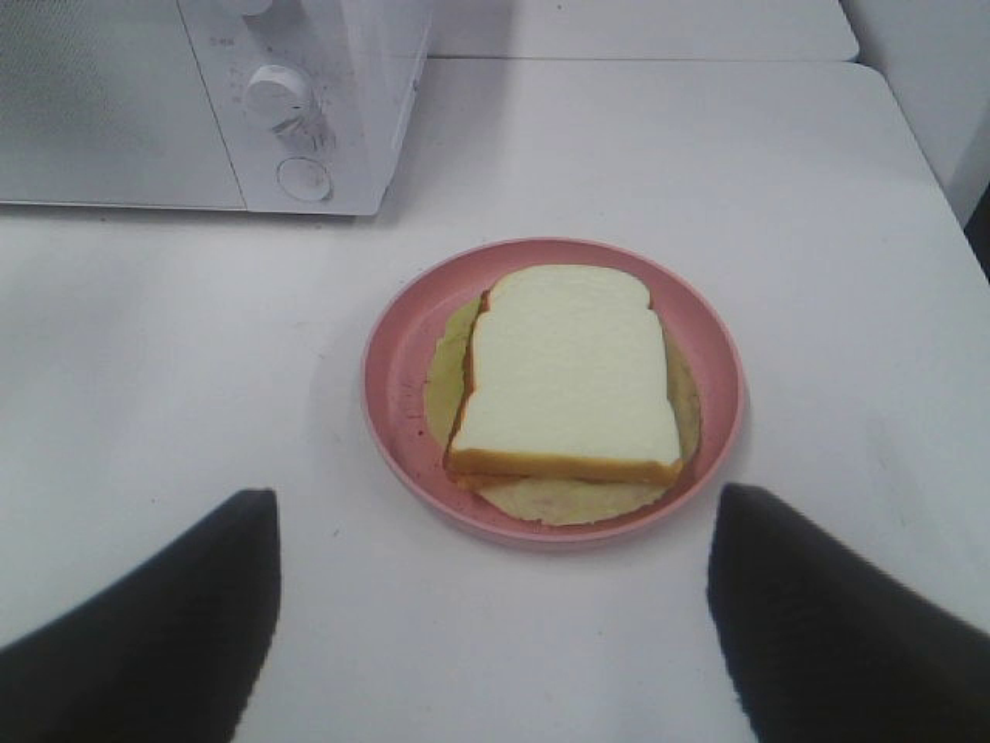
* **the pink plate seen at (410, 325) lateral offset relative to the gripper:** left by 1.7 in
